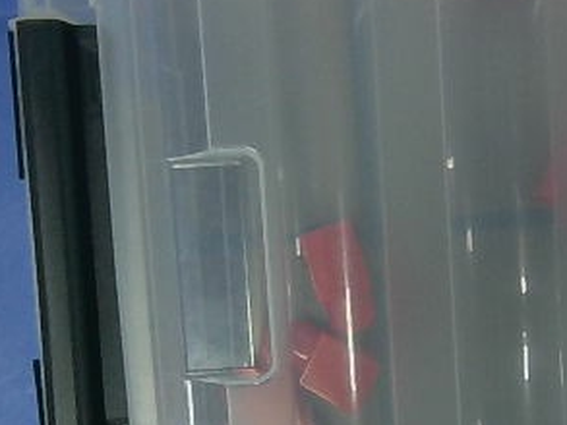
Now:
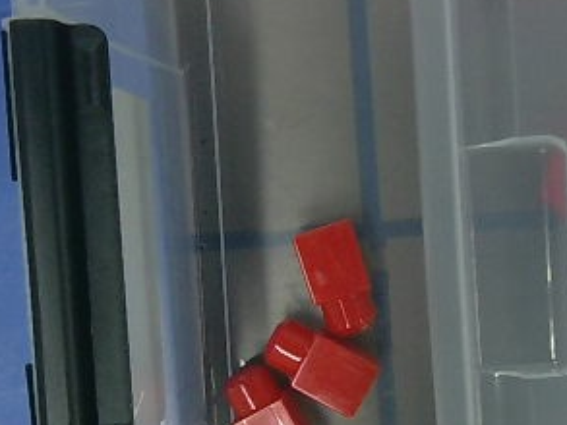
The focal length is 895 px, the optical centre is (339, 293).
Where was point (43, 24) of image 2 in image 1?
[50, 24]
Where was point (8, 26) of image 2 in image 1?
[15, 26]
